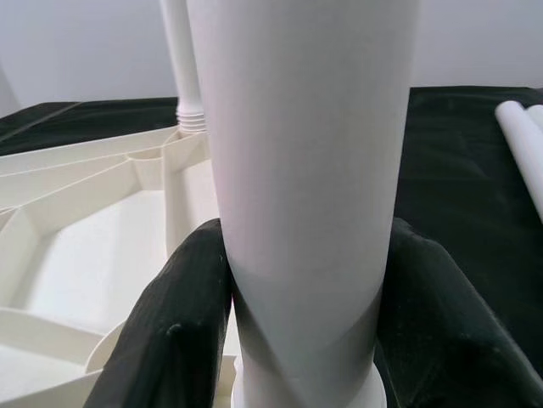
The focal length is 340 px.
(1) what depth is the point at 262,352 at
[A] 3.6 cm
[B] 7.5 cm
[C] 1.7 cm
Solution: B
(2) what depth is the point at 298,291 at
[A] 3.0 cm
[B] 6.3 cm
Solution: B
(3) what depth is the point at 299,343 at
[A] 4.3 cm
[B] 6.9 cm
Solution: B
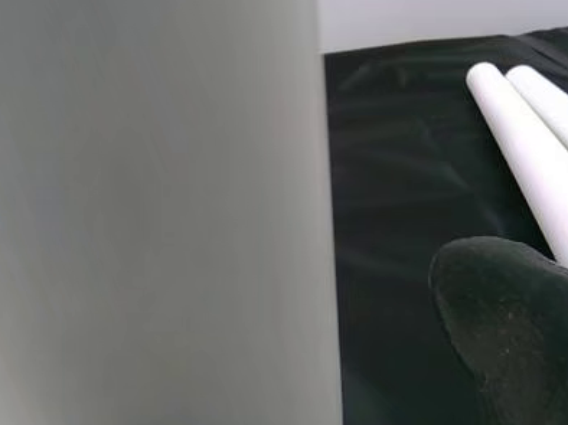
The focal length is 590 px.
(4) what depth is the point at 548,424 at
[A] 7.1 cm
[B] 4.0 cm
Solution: A
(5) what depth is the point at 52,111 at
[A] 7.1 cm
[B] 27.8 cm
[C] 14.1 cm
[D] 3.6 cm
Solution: D
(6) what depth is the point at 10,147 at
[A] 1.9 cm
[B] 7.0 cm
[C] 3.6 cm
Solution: C
